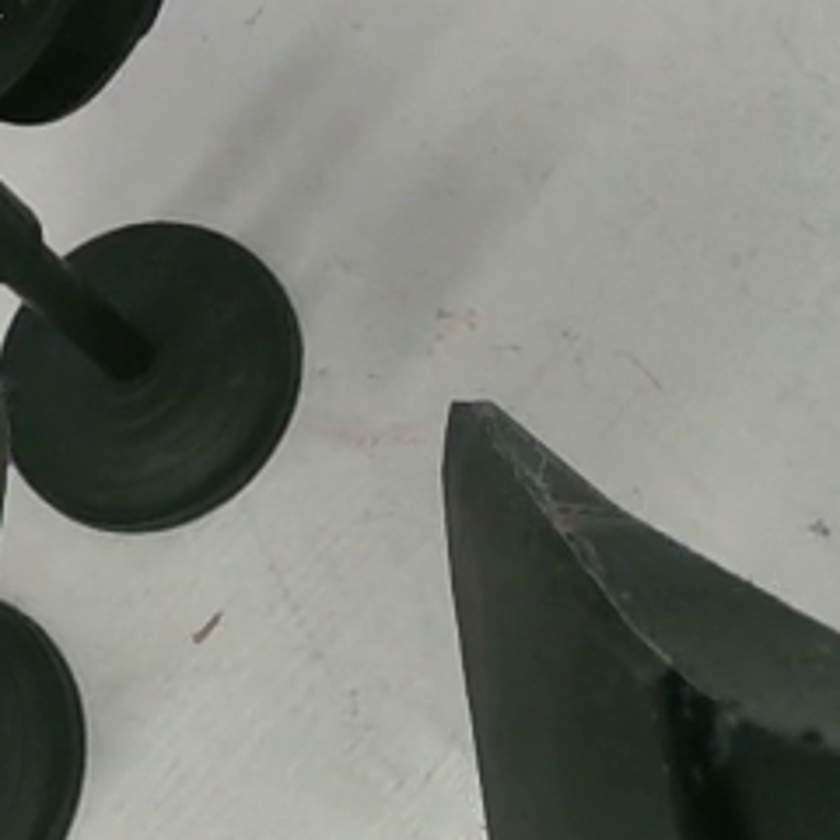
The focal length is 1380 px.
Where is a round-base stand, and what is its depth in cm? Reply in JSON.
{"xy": [148, 453], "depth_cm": 45.3}
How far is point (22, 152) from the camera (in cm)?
54.1
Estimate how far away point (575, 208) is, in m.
0.46
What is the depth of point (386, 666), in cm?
41.3
